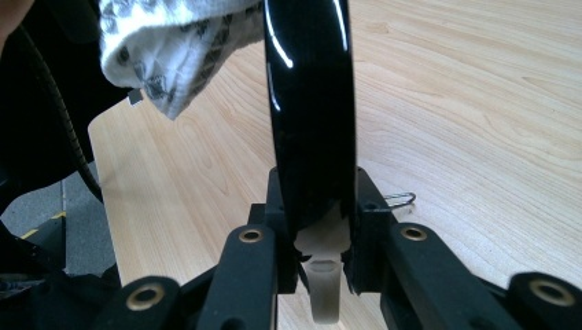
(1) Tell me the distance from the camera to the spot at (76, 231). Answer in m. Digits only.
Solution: 1.257
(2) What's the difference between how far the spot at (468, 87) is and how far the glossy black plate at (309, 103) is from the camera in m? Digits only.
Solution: 0.239
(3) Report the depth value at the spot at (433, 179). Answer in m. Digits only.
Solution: 0.247
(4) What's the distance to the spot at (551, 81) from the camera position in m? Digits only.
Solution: 0.272
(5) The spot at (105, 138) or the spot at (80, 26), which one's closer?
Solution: spot at (80, 26)
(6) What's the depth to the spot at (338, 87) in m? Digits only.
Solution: 0.056
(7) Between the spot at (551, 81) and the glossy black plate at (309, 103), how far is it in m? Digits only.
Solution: 0.326
